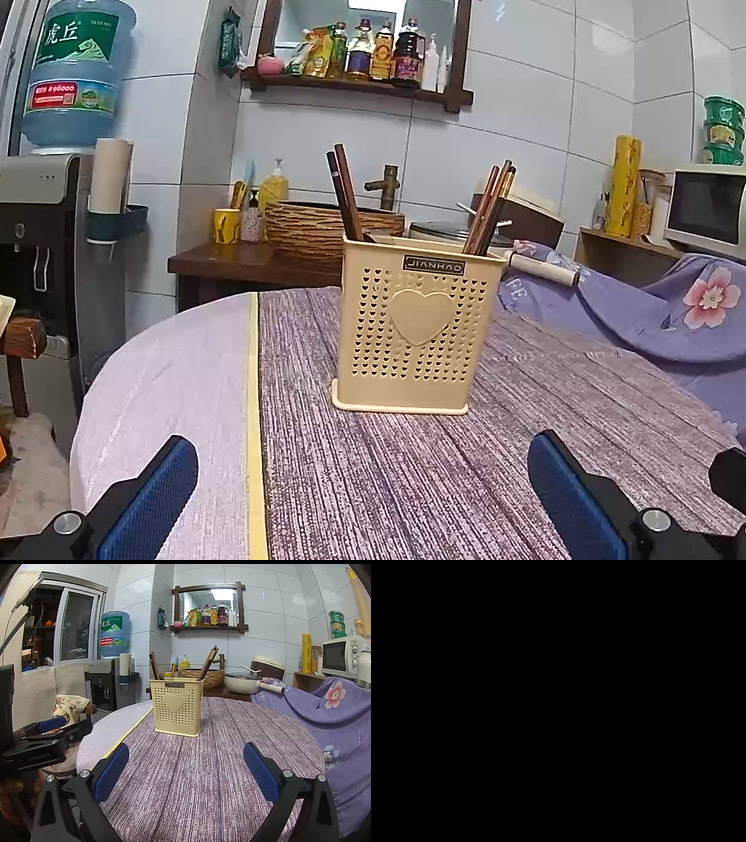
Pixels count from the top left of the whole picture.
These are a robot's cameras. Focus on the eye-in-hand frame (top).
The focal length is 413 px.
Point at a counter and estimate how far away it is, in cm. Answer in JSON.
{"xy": [432, 537], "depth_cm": 23.0}
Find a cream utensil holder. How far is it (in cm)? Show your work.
Pixel: (410, 329)
Edges: (340, 320), (484, 334)
Span in pixels = sqrt((484 - 340)^2 + (334 - 320)^2) = 145 px
Actual span: about 13.1 cm
Depth = focal length * actual span / span in pixels = 413 * 13.1 / 145 = 37.3 cm
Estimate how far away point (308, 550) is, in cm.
21.1
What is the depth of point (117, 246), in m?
0.927
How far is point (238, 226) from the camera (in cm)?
122.7
